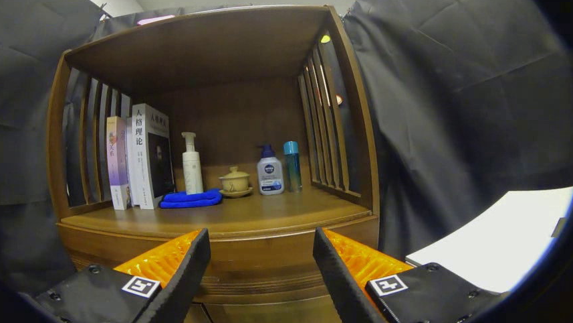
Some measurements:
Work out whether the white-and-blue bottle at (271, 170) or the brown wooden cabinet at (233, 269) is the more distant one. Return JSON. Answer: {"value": "white-and-blue bottle"}
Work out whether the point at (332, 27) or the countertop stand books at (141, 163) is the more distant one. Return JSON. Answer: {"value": "countertop stand books at (141, 163)"}
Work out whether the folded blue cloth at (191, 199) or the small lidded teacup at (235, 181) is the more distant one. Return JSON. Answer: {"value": "small lidded teacup"}
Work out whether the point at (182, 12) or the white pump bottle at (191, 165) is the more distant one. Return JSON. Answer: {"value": "point at (182, 12)"}
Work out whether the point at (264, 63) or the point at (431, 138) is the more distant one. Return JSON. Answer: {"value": "point at (431, 138)"}
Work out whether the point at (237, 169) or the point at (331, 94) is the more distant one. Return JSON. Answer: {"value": "point at (237, 169)"}
